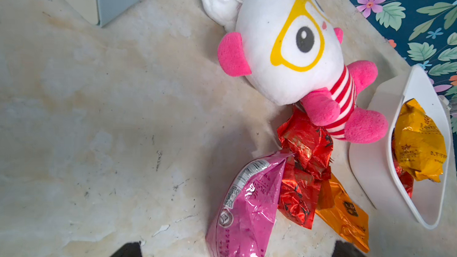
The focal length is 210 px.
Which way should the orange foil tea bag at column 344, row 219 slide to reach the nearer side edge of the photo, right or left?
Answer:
right
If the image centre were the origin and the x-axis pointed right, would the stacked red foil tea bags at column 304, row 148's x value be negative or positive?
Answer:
positive
